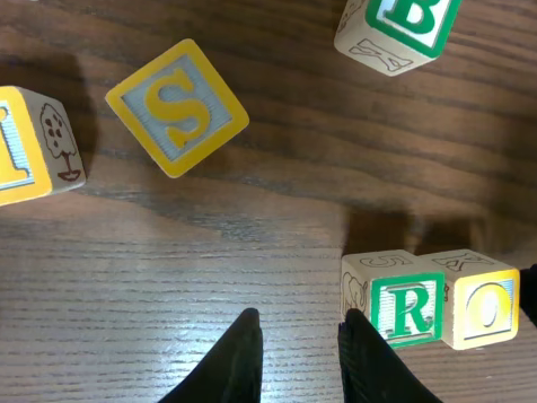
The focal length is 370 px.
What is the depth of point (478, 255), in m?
0.159
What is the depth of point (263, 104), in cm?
14.0
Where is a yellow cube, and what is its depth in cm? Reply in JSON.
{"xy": [482, 280], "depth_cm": 13.9}
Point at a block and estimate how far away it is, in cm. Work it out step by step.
Position in the image: (174, 103)
Edges: (146, 66), (211, 153)
Span in pixels = sqrt((211 - 146)^2 + (153 - 66)^2) = 109 px
Physical span ≈ 3.0 cm
Distance = focal length * physical span / span in pixels = 370 * 3.0 / 109 = 10.2 cm
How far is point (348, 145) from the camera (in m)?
0.151
